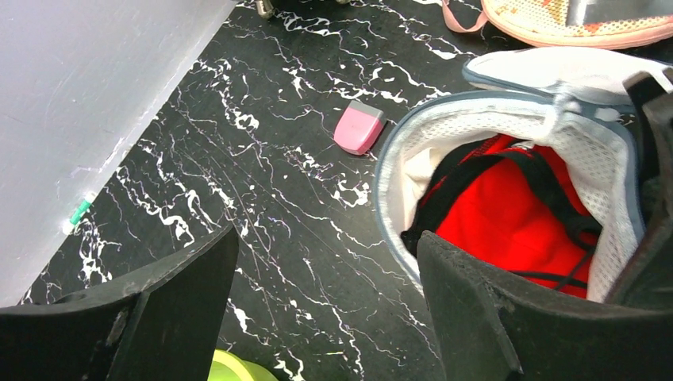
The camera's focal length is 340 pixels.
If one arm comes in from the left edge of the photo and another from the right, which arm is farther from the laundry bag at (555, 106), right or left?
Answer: Left.
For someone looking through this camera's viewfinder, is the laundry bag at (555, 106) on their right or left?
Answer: Right.
